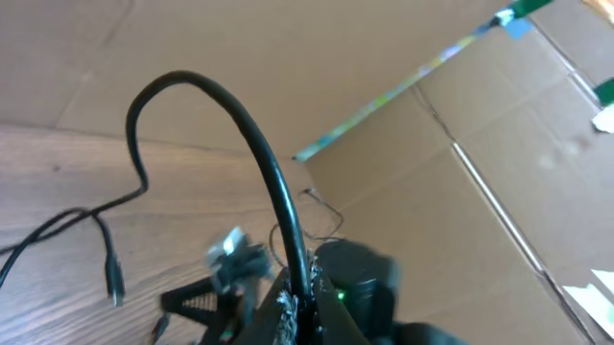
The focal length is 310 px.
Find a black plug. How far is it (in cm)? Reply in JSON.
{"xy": [116, 291], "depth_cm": 42.1}
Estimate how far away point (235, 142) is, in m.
0.785
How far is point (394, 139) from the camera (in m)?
0.940
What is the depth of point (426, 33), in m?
0.724
